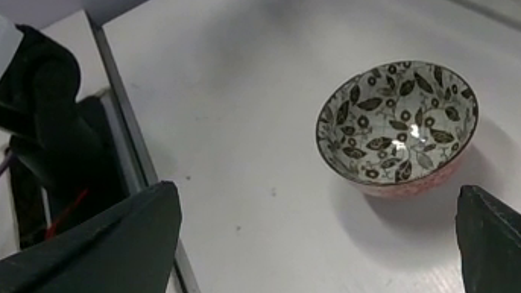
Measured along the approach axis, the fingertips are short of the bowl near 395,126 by 218 mm.
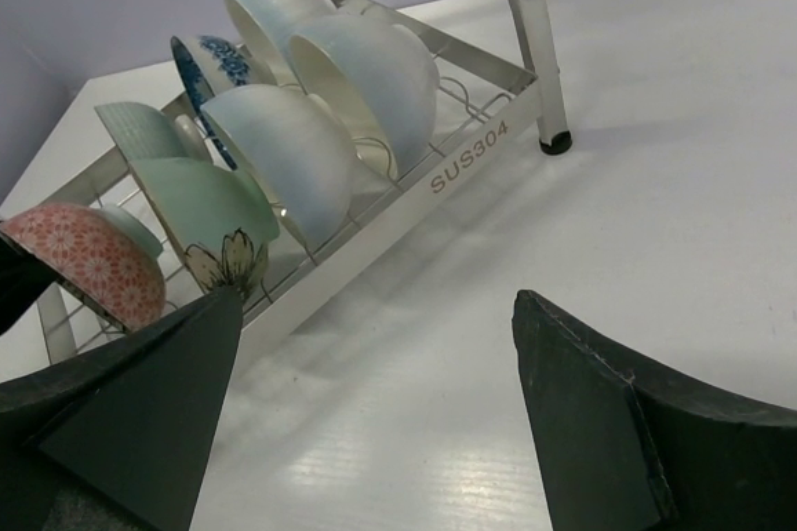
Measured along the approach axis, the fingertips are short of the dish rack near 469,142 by 192 mm.
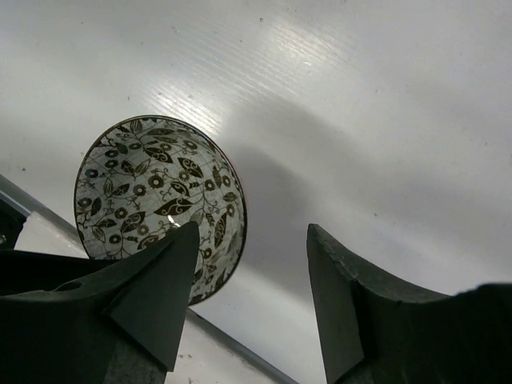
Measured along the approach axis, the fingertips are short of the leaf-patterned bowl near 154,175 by 67 mm.
